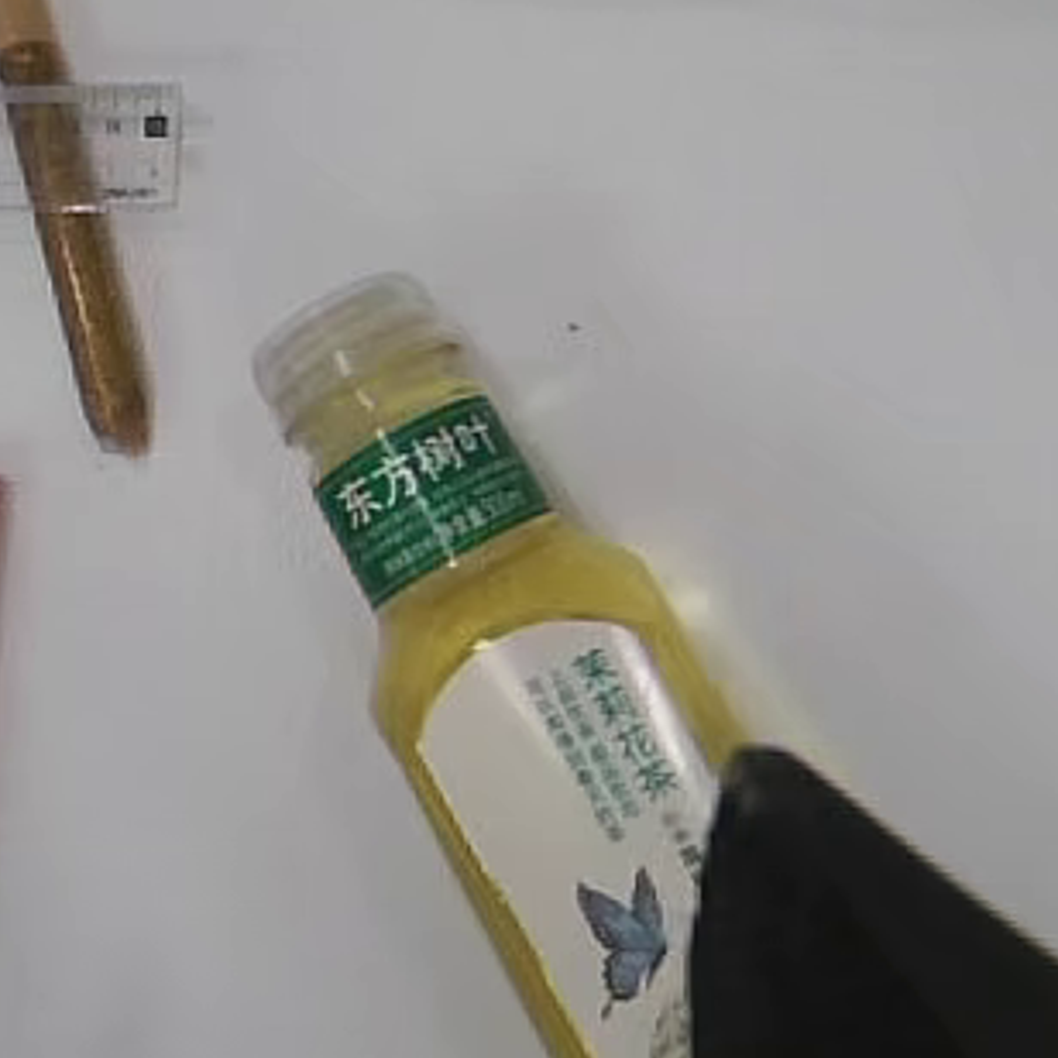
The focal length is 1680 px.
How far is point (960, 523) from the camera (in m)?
0.35
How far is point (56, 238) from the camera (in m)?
0.38
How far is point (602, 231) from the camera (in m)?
0.37
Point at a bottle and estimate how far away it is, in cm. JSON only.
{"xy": [554, 719], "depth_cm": 29.8}
